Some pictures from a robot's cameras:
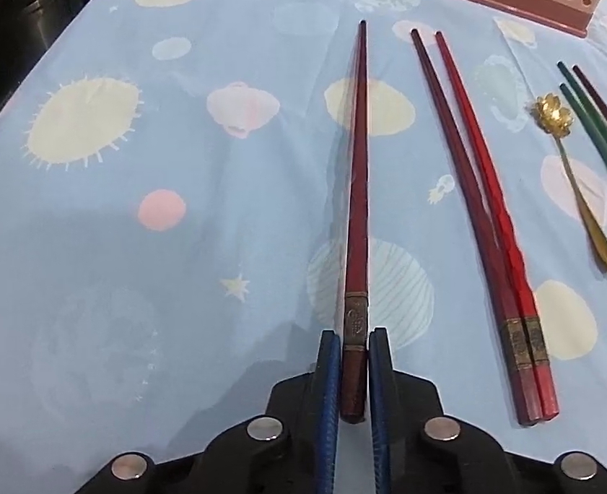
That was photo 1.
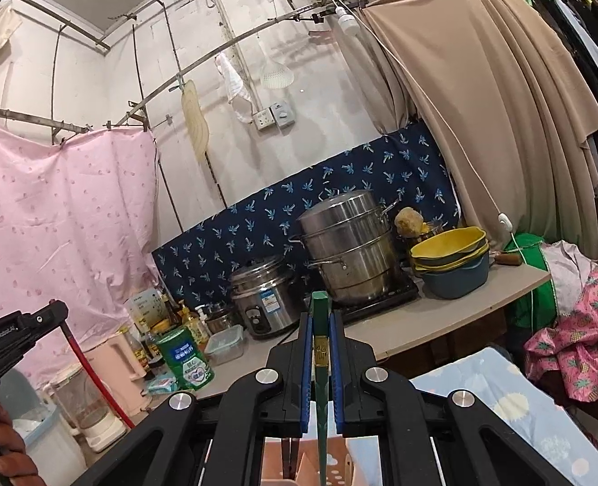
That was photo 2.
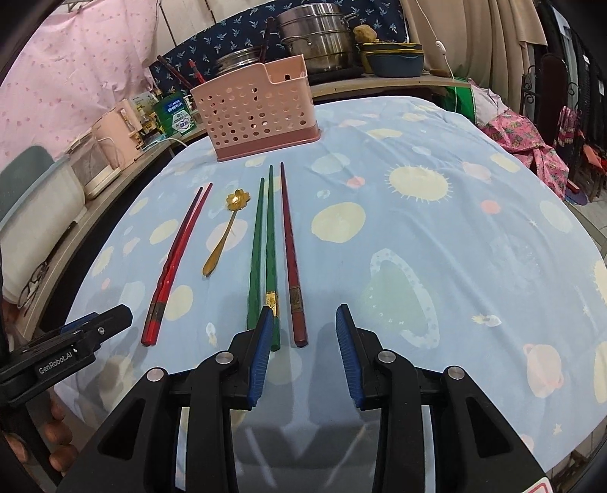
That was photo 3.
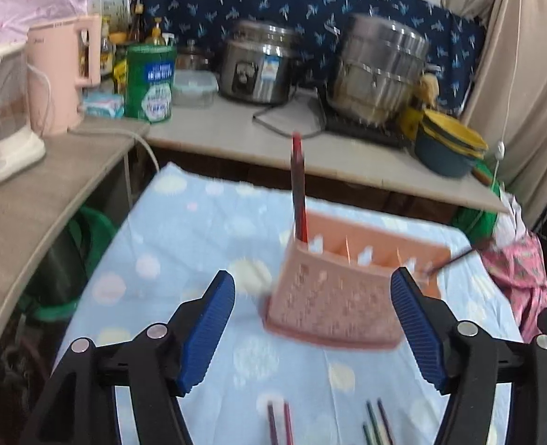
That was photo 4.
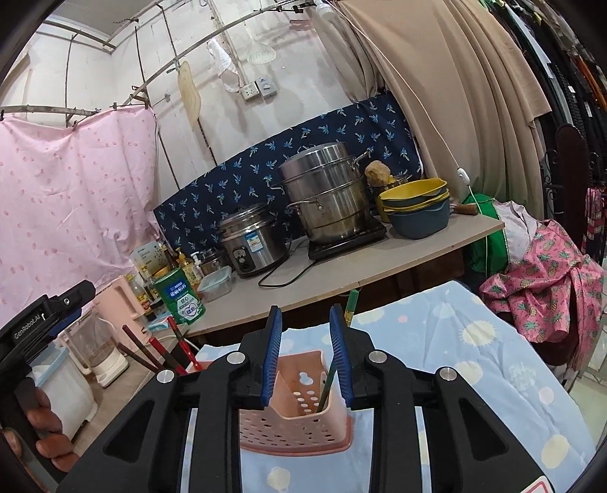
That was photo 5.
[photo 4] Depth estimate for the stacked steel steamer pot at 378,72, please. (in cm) Approximately 66.3 cm.
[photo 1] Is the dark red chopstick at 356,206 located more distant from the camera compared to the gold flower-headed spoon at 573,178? no
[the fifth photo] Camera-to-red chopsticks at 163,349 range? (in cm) 17.9 cm.
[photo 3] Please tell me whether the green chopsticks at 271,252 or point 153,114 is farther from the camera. Point 153,114, I'd say.
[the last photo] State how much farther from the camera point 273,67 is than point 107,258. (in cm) My estimate is 19.2 cm.
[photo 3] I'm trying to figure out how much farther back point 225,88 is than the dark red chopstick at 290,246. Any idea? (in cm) The gap is 9.1 cm.
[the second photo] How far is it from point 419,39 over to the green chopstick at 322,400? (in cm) Estimated: 127.1 cm.
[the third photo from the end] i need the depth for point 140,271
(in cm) I'd estimate 22.2 cm.
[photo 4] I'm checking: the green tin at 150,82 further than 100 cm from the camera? no
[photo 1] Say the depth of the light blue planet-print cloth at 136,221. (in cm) About 16.7 cm from the camera.
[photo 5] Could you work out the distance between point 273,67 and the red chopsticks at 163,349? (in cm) Close to 138.1 cm.
